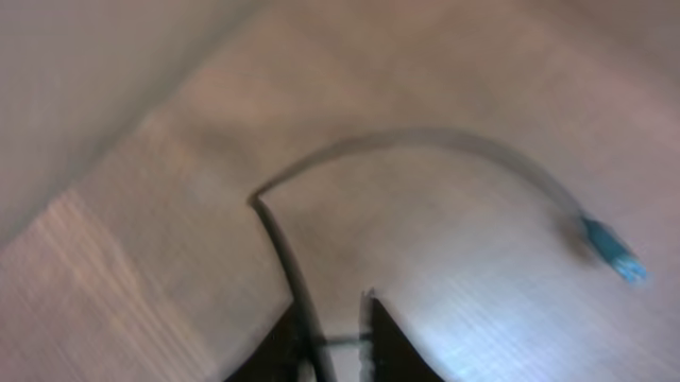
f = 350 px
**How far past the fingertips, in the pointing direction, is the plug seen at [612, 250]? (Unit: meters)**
0.123 m

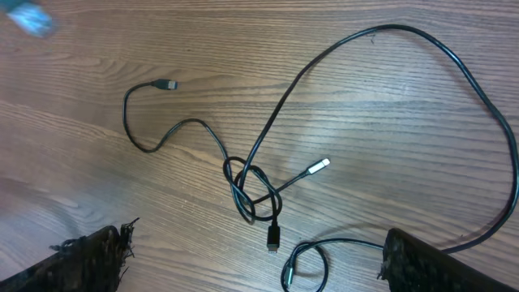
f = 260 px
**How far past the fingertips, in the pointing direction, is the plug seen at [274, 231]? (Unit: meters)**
0.128 m

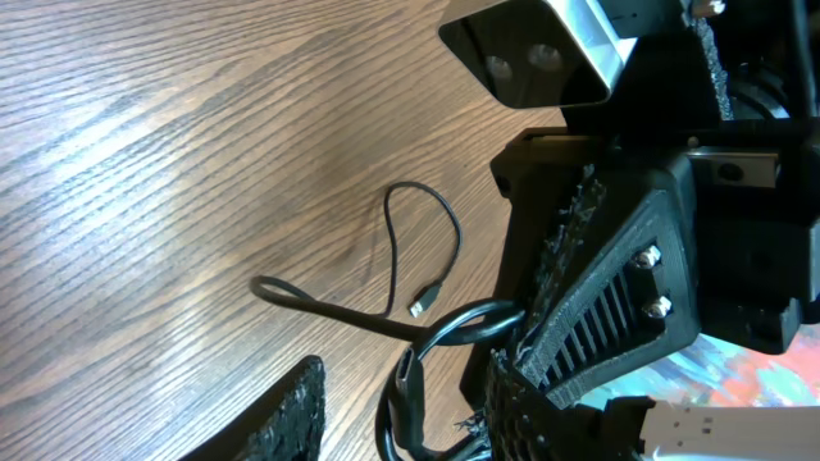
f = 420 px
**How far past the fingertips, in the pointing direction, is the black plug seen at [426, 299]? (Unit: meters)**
0.279 m

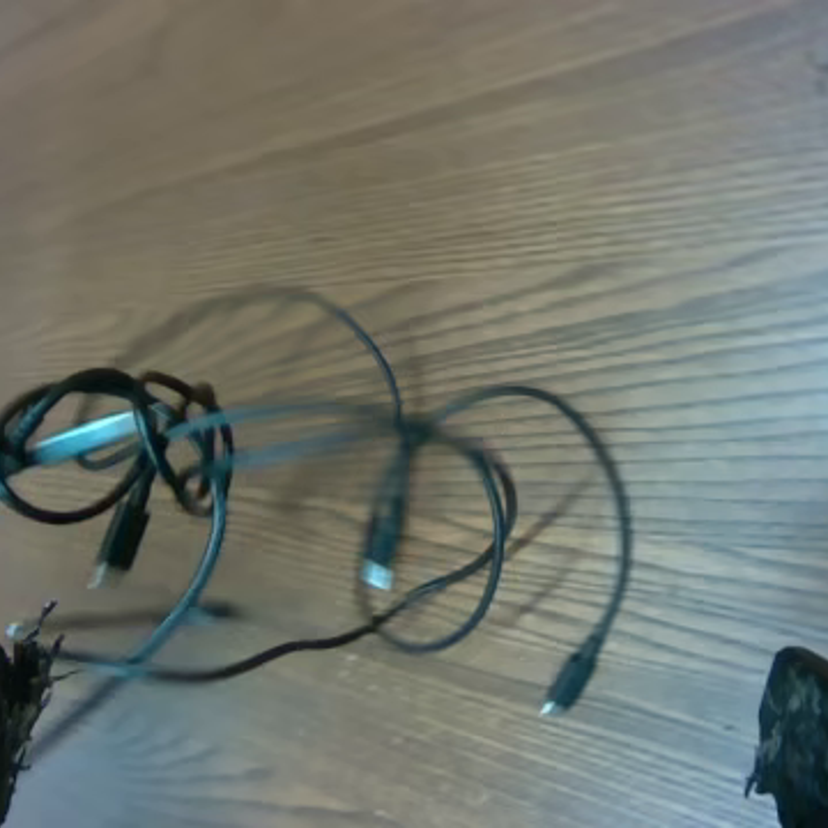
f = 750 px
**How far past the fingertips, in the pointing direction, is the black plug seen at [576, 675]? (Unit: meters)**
0.182 m

